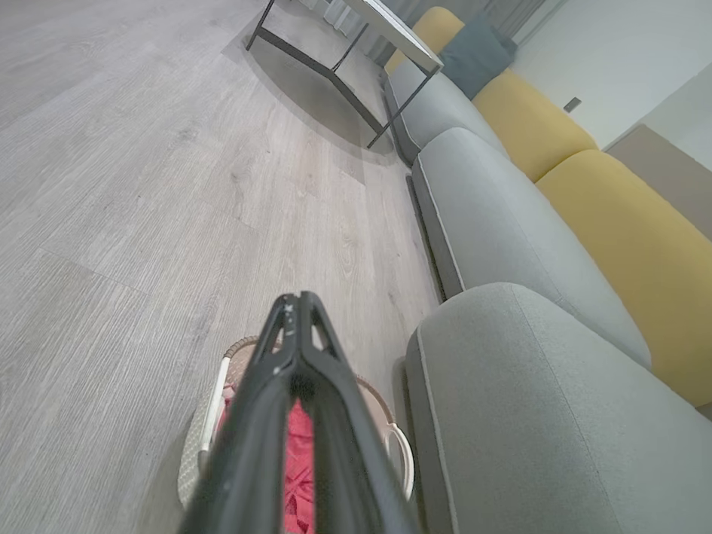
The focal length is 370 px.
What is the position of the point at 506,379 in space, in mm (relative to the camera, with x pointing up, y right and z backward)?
(-187, 248, -651)

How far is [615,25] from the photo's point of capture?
2.802 m

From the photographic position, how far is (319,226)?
1.086 metres

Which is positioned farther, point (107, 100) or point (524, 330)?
point (107, 100)

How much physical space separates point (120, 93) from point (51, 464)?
0.863m

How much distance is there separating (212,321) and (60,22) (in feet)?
3.169

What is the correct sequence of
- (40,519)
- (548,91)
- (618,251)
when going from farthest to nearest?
(548,91) > (618,251) > (40,519)

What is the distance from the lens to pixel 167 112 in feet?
3.047

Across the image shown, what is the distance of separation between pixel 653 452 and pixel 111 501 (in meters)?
0.769

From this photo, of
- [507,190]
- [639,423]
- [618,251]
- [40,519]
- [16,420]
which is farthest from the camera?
[618,251]

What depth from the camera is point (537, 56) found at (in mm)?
3366

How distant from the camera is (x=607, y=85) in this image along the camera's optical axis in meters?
2.611

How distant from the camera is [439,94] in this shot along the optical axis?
2077 millimetres

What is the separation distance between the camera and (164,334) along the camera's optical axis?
0.572m

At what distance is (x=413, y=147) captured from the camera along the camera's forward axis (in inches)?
78.90

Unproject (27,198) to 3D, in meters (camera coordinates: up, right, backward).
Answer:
(0.116, -0.556, -0.539)

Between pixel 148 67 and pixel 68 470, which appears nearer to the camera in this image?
pixel 68 470

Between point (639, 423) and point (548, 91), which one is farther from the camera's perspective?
point (548, 91)

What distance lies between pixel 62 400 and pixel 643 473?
792 millimetres

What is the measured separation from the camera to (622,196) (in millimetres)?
1713

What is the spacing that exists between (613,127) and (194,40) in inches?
97.38

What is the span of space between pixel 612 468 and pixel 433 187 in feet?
4.139

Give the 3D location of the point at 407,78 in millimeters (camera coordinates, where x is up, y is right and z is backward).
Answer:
(1263, 336, -2458)
